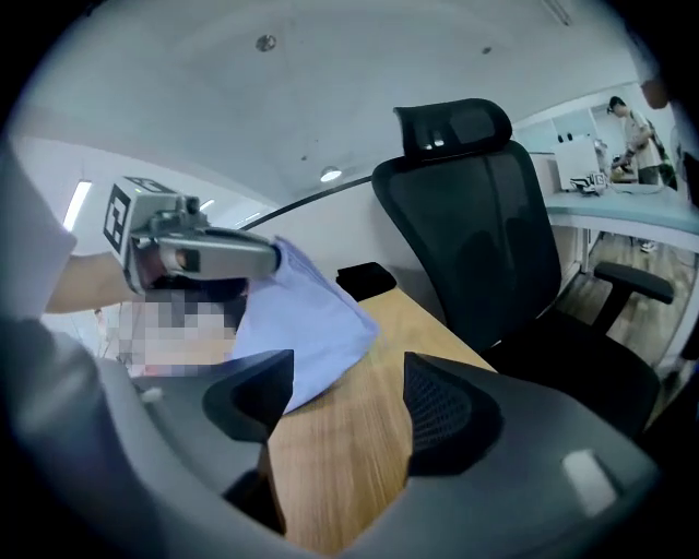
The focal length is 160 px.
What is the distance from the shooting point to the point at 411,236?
340 mm

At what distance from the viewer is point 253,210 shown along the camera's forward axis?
4.356m

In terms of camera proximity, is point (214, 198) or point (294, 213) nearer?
point (294, 213)

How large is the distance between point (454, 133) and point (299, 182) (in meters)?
5.815

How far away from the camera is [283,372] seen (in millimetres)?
74

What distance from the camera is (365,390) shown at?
0.129m

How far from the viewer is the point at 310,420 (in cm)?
11.2

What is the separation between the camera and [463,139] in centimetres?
28.2

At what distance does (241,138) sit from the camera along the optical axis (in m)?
2.104

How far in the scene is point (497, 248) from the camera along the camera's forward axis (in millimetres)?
309

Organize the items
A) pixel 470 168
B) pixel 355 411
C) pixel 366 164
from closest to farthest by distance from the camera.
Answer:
pixel 355 411, pixel 470 168, pixel 366 164

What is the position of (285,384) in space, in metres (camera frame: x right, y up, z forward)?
(-0.034, -0.060, 0.075)

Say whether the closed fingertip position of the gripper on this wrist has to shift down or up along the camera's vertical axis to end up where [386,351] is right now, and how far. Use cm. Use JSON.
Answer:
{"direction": "down", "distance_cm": 3.3}

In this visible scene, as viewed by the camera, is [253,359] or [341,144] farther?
[341,144]

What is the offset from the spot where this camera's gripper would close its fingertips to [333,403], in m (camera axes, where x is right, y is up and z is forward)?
(-0.007, -0.065, 0.019)

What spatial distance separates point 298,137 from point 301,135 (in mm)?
83

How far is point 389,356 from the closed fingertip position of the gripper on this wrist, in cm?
8.0

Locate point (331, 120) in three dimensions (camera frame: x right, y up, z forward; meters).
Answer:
(-0.383, 3.338, 2.840)

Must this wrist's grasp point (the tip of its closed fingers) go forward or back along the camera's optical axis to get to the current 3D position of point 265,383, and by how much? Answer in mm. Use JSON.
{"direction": "back", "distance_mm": 47}

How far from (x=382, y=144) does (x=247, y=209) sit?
471.6 cm

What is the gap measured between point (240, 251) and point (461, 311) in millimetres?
415

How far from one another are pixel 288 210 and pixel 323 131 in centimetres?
427.4

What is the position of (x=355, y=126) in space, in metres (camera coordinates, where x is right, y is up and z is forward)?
(0.161, 3.620, 3.270)

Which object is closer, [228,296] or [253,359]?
[253,359]

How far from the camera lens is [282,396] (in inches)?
2.79

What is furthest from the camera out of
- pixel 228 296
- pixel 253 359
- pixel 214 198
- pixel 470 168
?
pixel 214 198

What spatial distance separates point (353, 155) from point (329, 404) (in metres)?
6.059
